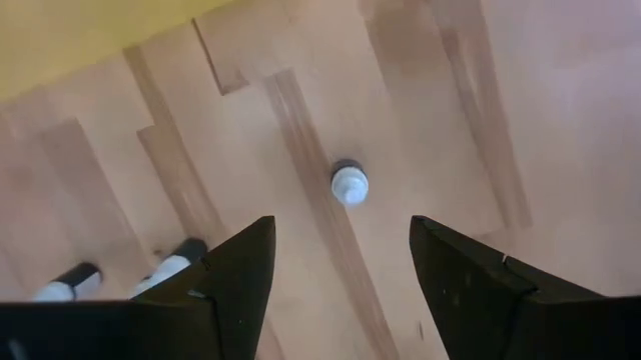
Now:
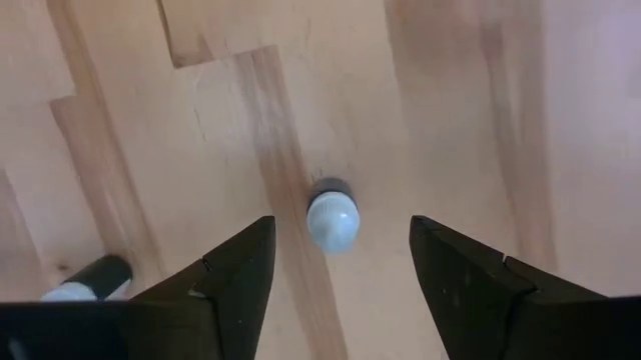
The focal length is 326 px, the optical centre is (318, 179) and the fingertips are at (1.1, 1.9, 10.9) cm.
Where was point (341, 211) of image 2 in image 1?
[355, 180]
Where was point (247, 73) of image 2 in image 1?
[274, 90]
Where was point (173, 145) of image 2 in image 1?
[227, 151]
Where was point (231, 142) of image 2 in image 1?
[269, 143]
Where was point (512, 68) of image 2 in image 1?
[469, 61]
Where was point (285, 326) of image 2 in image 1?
[323, 272]
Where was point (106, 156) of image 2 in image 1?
[180, 165]
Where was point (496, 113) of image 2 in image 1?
[461, 94]
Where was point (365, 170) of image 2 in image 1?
[369, 150]
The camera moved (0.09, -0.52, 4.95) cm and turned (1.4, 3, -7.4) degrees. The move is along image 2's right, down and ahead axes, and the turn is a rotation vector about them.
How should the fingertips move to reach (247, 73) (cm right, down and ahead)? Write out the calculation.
Same point in image 1: (274, 90)
Lens distortion: small
With the camera's turn undone = (274, 90) rotated by (-1.4, -3, 7.4) degrees = (268, 92)
Disparity in x = 268 - 247 = 21 px
Pixels from centre = 268 - 318 = -50 px
Depth = (focal length · move right - pixels from centre · move ahead) / disparity = (326 · 0.09 - (-50) · 4.95) / 21 = (29.34 - (-247.5)) / 21 = 276.84 / 21 = 13.2 cm
Right of the camera = (x - centre x) · depth / focal length = (247 - 318) · 13.2 / 326 = -2.9 cm
Down from the camera = (y - centre y) · depth / focal length = (73 - 179) · 13.2 / 326 = -4.3 cm
From the fingertips = (right, down, depth) - fingertips = (-2.9, -4.3, 13.2) - (1.1, 1.9, 10.9) = (-4.0, -6.2, 2.3) cm
Between the fingers? no
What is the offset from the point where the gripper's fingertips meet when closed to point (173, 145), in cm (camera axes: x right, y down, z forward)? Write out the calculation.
Same point in image 1: (227, 151)
Lens distortion: small
With the camera's turn undone = (227, 151) rotated by (-1.4, -3, 7.4) degrees = (213, 146)
Disparity in x = 213 - 173 = 40 px
Pixels from centre = 213 - 318 = -105 px
Depth = (focal length · move right - pixels from centre · move ahead) / disparity = (326 · 0.09 - (-105) · 4.95) / 40 = (29.34 - (-519.75)) / 40 = 549.09 / 40 = 13.7 cm
Right of the camera = (x - centre x) · depth / focal length = (173 - 318) · 13.7 / 326 = -6.1 cm
Down from the camera = (y - centre y) · depth / focal length = (145 - 179) · 13.7 / 326 = -1.4 cm
From the fingertips = (right, down, depth) - fingertips = (-6.1, -1.4, 13.7) - (1.1, 1.9, 10.9) = (-7.2, -3.3, 2.8) cm
Between the fingers? no
